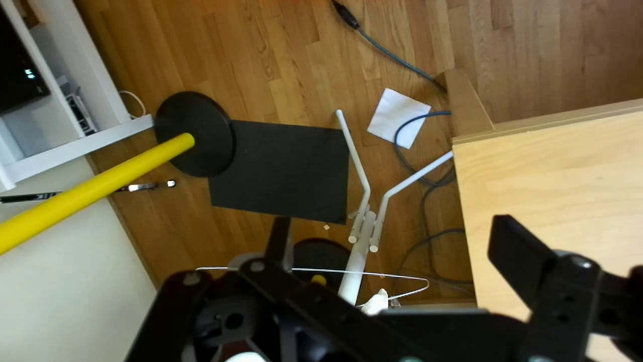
- the spot at pixel [316, 292] vs the spot at pixel [106, 274] nearer: The spot at pixel [316, 292]
- point-to-point distance the spot at pixel [261, 286]–the spot at pixel [106, 274]: 201 centimeters
- depth of the spot at pixel [261, 286]: 11 centimeters
- the spot at pixel [422, 231] camera range: 147 centimeters
- real distance the spot at pixel [211, 177] to the spot at pixel [281, 291]: 162 centimeters
- depth to the spot at pixel [130, 17]: 141 centimeters
